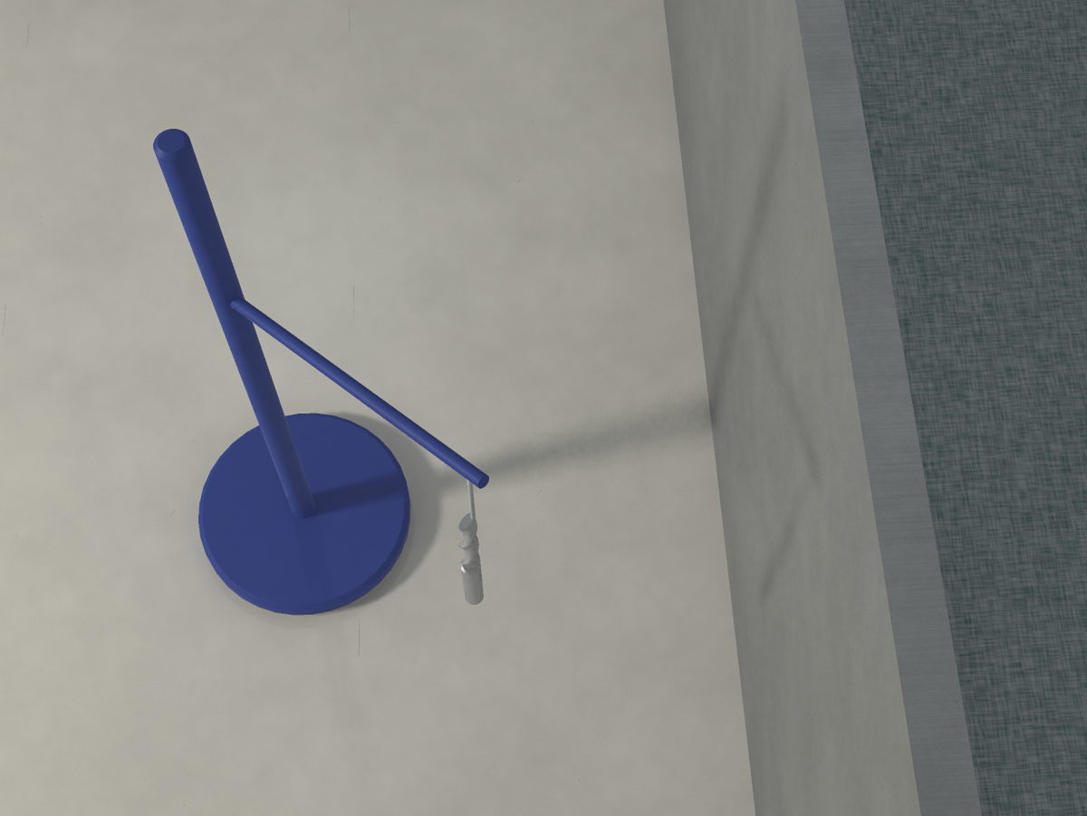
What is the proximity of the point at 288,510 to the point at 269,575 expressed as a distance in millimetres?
41

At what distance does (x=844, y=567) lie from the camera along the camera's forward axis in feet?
2.071

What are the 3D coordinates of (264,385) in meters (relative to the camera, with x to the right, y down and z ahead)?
(-0.135, -0.011, 0.791)

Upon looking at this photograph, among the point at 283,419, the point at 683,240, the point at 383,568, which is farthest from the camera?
the point at 683,240

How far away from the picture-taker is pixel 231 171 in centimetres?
106.9

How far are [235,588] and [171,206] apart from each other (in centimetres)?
27.1

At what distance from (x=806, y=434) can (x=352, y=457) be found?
358 millimetres

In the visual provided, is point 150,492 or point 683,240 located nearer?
point 150,492

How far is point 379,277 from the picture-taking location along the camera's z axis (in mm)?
1037

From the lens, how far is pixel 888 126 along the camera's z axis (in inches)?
73.96

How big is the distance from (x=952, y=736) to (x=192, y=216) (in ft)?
1.135

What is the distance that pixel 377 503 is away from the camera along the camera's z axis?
3.147 ft

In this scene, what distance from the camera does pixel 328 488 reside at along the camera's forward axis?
96.3 centimetres

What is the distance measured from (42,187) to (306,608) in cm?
34.7

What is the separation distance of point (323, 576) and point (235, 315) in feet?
0.853

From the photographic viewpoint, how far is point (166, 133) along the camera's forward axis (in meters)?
0.607

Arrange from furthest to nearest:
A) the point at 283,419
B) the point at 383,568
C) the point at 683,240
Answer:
the point at 683,240, the point at 383,568, the point at 283,419

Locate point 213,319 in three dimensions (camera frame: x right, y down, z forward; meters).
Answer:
(-0.208, -0.056, 1.024)

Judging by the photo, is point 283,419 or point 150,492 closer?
point 283,419

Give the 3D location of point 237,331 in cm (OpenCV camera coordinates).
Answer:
(-13.8, -3.5, 73.4)

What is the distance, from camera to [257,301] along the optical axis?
3.377 feet

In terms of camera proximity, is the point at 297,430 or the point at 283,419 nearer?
the point at 283,419

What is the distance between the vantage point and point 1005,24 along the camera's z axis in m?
1.939
